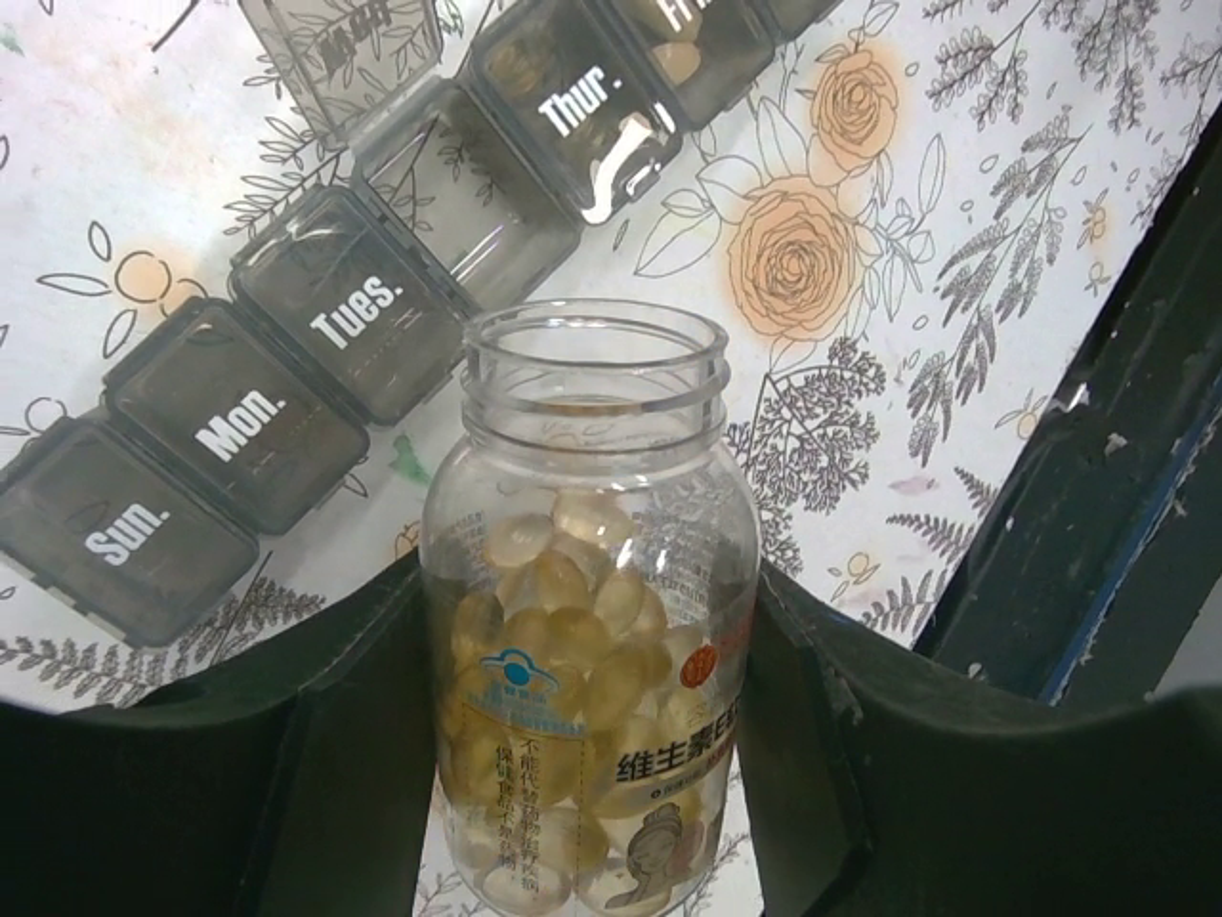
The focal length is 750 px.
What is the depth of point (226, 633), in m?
0.16
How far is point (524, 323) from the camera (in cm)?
10.9
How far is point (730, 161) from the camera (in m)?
0.18
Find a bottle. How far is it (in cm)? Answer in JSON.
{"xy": [592, 526], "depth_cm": 9.4}
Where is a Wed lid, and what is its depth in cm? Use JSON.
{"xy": [346, 56], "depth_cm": 11.3}
